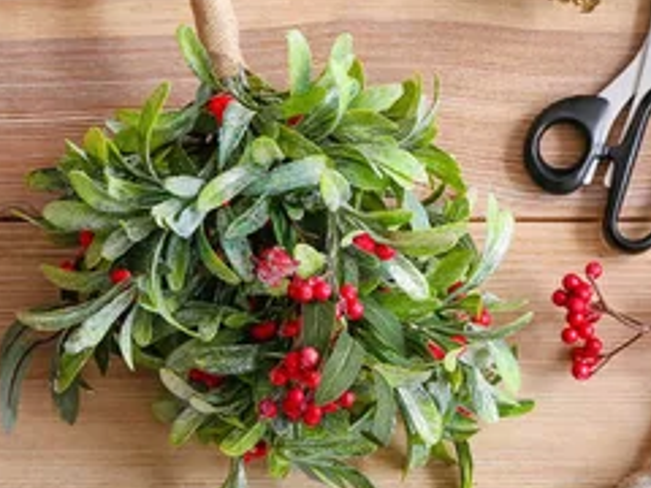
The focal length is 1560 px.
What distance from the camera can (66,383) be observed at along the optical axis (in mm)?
1028

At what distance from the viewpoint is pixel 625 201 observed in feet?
3.83

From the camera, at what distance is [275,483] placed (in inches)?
44.6

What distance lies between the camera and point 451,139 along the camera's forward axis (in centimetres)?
116

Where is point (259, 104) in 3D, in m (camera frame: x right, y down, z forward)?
(-0.04, -0.09, 1.00)

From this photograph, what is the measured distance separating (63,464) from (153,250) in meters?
0.23

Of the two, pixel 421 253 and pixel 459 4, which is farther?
pixel 459 4

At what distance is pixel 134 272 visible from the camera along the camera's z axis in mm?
995

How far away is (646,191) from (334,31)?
0.26m

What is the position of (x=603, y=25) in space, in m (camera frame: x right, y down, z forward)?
(0.21, -0.16, 1.17)

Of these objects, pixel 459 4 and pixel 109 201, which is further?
pixel 459 4

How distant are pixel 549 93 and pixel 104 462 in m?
0.42

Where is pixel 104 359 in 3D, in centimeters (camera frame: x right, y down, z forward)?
(-15, 8, 105)

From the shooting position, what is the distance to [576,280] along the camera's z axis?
111cm

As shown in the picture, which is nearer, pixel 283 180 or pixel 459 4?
pixel 283 180

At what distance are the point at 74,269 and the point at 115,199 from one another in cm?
12

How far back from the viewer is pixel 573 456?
3.79ft

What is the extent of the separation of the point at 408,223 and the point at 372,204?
1.1 inches

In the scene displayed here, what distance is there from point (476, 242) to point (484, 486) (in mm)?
178

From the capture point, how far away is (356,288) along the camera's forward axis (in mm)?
970

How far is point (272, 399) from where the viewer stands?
1.00 m
